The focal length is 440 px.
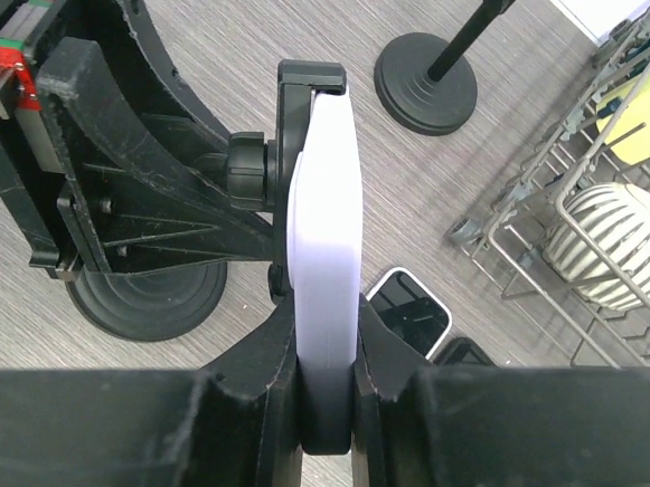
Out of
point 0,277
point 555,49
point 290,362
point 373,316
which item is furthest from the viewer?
point 555,49

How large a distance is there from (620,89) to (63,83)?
1.603 ft

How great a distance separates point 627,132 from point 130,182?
45.3 centimetres

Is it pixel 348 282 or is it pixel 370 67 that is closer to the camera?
pixel 348 282

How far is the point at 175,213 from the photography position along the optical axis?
7.04 inches

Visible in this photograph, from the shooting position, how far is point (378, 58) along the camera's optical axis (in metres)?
0.440

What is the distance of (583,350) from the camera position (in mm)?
426

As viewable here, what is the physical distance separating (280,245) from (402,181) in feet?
0.896

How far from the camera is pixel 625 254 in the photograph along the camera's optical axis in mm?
305

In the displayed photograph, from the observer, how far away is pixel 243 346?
3.67 inches

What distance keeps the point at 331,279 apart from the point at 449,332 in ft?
1.096

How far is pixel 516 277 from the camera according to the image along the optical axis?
0.411 meters

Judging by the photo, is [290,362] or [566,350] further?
[566,350]

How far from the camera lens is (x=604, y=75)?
1.349 feet

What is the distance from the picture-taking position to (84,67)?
4.82 inches

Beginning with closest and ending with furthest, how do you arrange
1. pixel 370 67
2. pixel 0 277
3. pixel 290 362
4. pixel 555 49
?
pixel 290 362 < pixel 0 277 < pixel 370 67 < pixel 555 49

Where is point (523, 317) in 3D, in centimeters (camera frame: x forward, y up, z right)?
(41.7, -7.2, 19.2)

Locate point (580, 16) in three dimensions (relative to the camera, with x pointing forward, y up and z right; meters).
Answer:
(0.549, 0.291, 0.326)

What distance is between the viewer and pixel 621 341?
385 mm

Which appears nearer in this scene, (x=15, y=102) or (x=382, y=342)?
(x=382, y=342)

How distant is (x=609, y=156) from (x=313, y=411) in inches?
19.13

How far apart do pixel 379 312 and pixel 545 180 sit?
244mm

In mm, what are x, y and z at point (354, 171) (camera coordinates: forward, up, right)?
(85, 14, 6)
